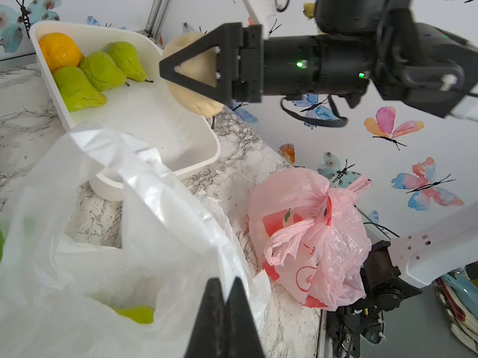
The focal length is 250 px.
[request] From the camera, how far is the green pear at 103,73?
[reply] 0.476m.
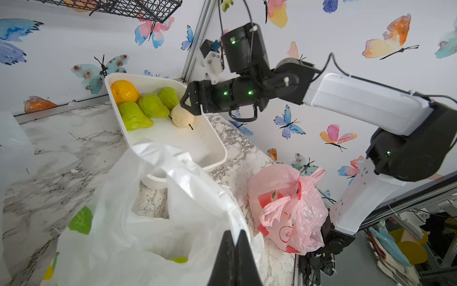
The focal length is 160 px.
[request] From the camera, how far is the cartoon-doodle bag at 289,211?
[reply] 0.397m.
